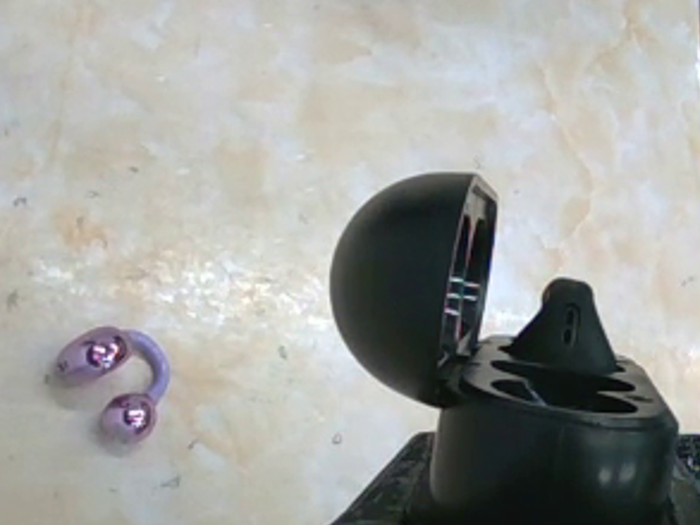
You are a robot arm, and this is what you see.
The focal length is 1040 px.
The open black charging case at 541,480 is how far from the camera in meters?

0.101 m

Checking: how far is the point at 65,139 from my camera right now in meters?

0.301 m

How far is the open black charging case at 541,480 to the lilac earbud at 130,416 in meters?

0.189 m

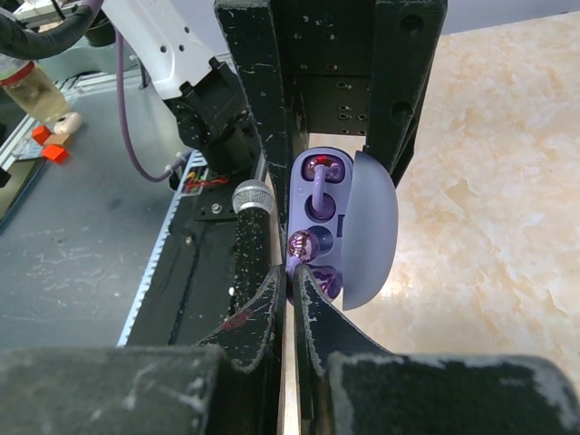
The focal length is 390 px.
The case at 322,208 is how far from the camera in meters?

0.159 m

Checking: how far is the point at 530,172 from my camera right now in meters?

0.420 m

How far is the case at 322,208 to the held earbud at 299,246 in meters?

0.020 m

